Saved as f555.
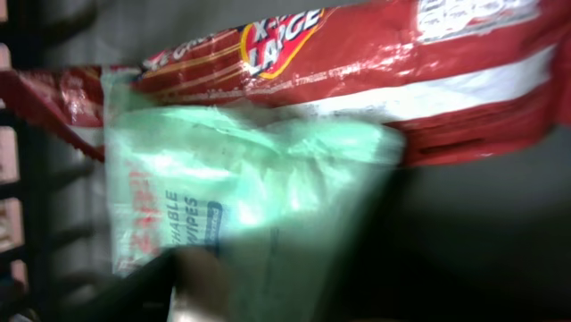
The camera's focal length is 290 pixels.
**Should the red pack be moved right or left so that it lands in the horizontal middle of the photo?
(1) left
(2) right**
(1)

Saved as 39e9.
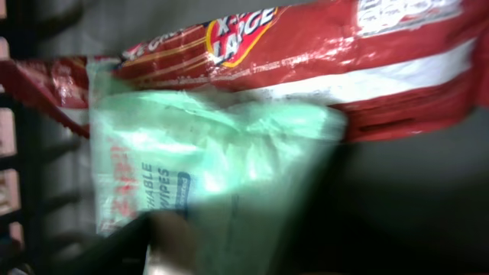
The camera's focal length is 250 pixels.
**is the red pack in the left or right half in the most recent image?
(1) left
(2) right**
(2)

